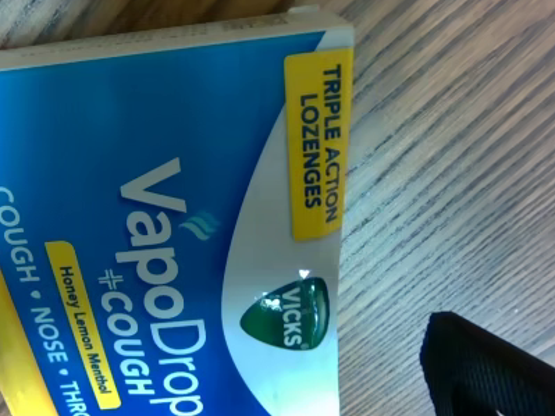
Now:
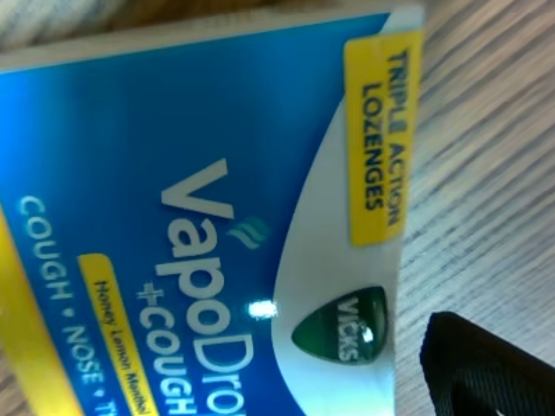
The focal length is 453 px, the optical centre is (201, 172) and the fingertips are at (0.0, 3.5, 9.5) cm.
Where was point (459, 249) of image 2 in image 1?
[405, 234]
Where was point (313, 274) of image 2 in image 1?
[259, 265]
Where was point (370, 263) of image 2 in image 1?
[310, 256]
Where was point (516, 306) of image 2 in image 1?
[462, 285]
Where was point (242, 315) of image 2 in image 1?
[195, 301]
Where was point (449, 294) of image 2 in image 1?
[400, 276]
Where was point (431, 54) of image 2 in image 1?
[364, 54]
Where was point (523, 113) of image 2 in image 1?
[451, 106]
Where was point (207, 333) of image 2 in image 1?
[162, 318]
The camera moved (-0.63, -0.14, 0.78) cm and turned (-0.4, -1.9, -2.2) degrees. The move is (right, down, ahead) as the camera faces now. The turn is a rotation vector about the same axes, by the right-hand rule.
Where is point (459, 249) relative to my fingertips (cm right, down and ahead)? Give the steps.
Same point in image 1: (405, 234)
Lens distortion: small
With the camera's turn undone = (405, 234) rotated by (0.4, 1.9, 2.2) degrees = (421, 240)
Disparity in x = 421 − 459 = -38 px
Pixels from centre = 421 − 201 = 220 px
Depth = (focal length × move right − pixels from centre × move ahead) ÷ disparity = (453 × (-0.63) − 220 × 0.78) ÷ (-38) = (-285.39 − 171.6) ÷ (-38) = -456.99 ÷ (-38) = 12.0 cm
Right of the camera = (x − centre x) × depth ÷ focal length = (459 − 201) × 12.0 ÷ 453 = 6.8 cm
Down from the camera = (y − centre y) × depth ÷ focal length = (249 − 172) × 12.0 ÷ 453 = 2.0 cm
From the fingertips = (right, down, depth) − fingertips = (6.8, 2.0, 12.0) − (0.0, 3.5, 9.5) = (6.8, -1.5, 2.5) cm
Between the fingers? no
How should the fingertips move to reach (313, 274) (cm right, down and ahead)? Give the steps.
Same point in image 1: (259, 265)
Lens distortion: small
With the camera's turn undone = (259, 265) rotated by (0.4, 1.9, 2.2) degrees = (271, 265)
Disparity in x = 271 − 313 = -42 px
Pixels from centre = 271 − 201 = 70 px
Depth = (focal length × move right − pixels from centre × move ahead) ÷ disparity = (453 × (-0.63) − 70 × 0.78) ÷ (-42) = (-285.39 − 54.6) ÷ (-42) = -339.99 ÷ (-42) = 8.1 cm
Right of the camera = (x − centre x) × depth ÷ focal length = (313 − 201) × 8.1 ÷ 453 = 2.0 cm
Down from the camera = (y − centre y) × depth ÷ focal length = (274 − 172) × 8.1 ÷ 453 = 1.8 cm
From the fingertips = (right, down, depth) − fingertips = (2.0, 1.8, 8.1) − (0.0, 3.5, 9.5) = (2.0, -1.7, -1.4) cm
Between the fingers? no
